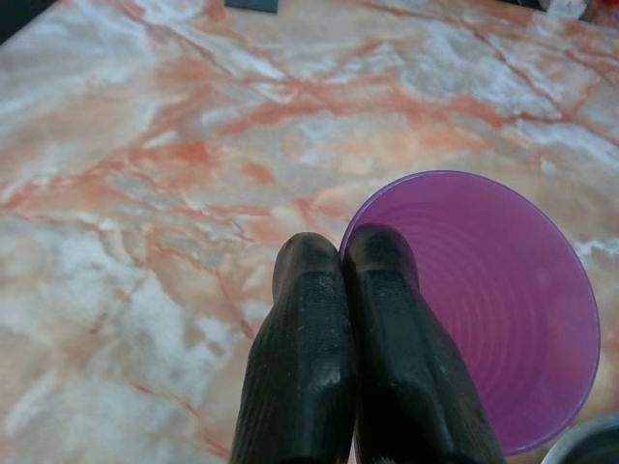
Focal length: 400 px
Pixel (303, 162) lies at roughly 32 centimeters from the camera.
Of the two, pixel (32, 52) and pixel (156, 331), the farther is pixel (32, 52).
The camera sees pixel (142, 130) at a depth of 31 centimeters.
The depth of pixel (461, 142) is 37 centimeters.
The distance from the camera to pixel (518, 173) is 36 centimeters.
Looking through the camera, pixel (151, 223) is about 26 centimeters away.
